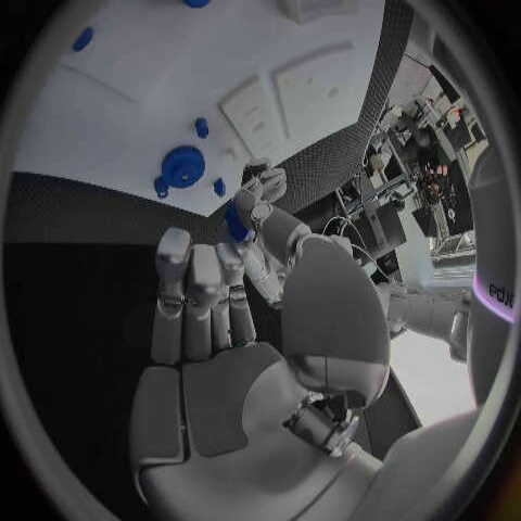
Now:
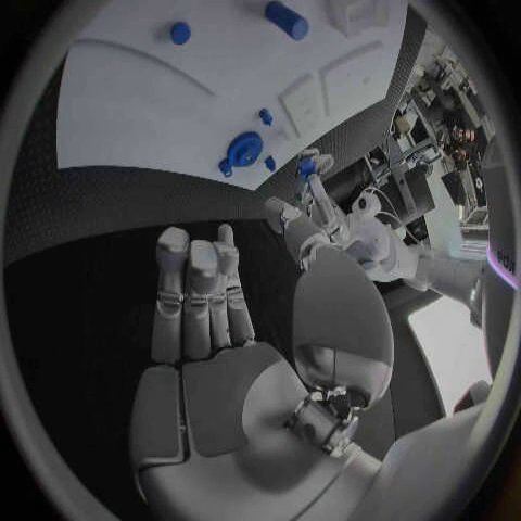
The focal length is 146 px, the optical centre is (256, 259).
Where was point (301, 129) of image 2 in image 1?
[254, 149]
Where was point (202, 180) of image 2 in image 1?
[141, 199]
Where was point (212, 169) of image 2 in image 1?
[149, 188]
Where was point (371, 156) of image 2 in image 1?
[344, 193]
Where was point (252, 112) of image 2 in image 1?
[186, 121]
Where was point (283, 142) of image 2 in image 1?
[233, 163]
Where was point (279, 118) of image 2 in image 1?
[223, 132]
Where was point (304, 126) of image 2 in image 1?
[258, 146]
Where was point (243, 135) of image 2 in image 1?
[178, 149]
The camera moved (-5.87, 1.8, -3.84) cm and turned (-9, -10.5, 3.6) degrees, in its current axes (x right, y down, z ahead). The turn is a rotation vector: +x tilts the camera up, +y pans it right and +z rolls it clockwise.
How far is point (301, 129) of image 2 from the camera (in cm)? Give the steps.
Same point in image 1: (254, 149)
Lens distortion: too large to triangulate
Depth by eye ~ 21.6 cm
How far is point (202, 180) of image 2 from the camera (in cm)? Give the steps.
Same point in image 1: (141, 199)
Lens distortion: too large to triangulate
Depth by eye ~ 24.4 cm
